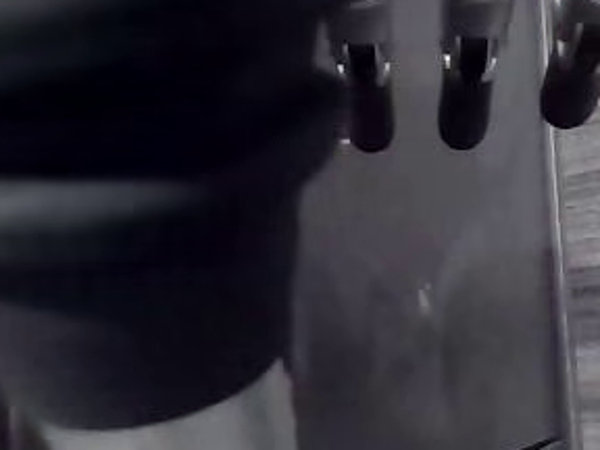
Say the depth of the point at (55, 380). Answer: I'd estimate 6.3 centimetres.
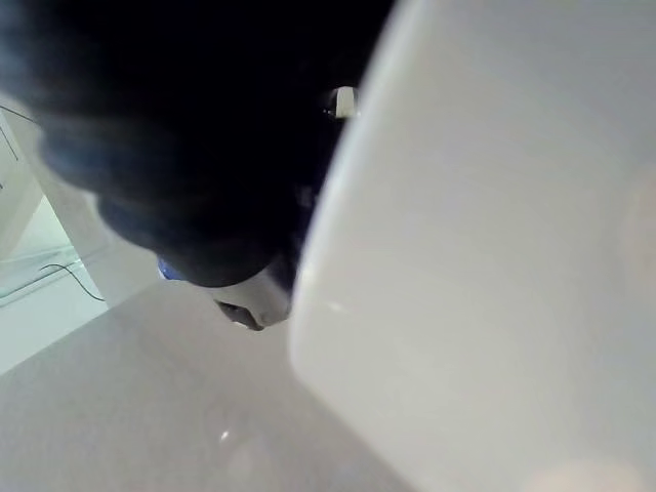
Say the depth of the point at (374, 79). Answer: I'd estimate 7.6 centimetres.
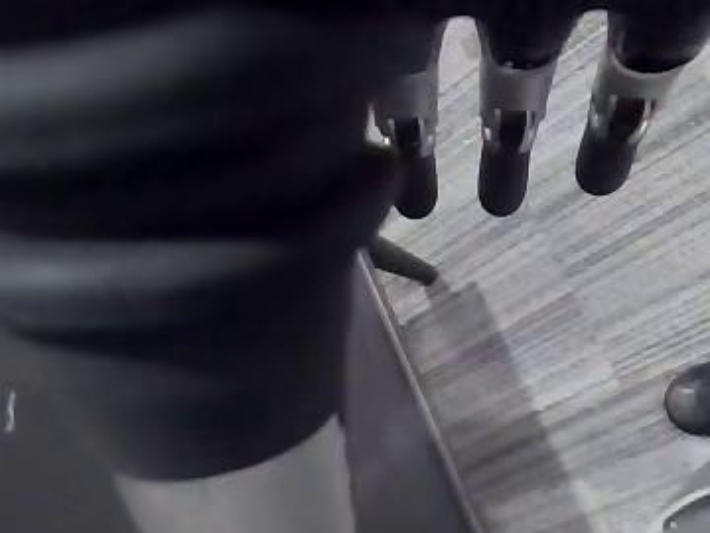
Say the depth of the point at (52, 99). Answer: I'd estimate 4.7 centimetres.
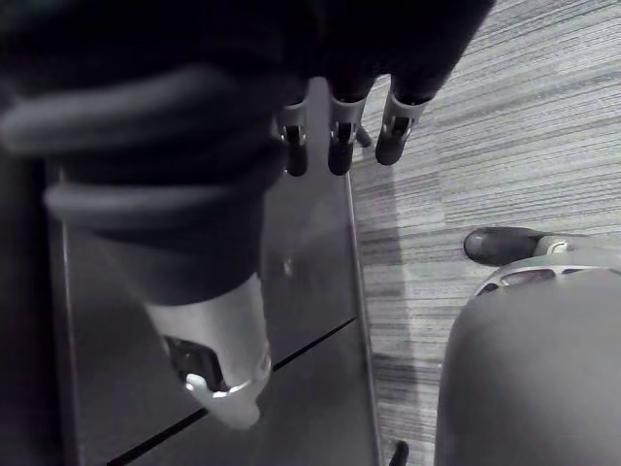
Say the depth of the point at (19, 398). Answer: I'd estimate 11.4 centimetres.
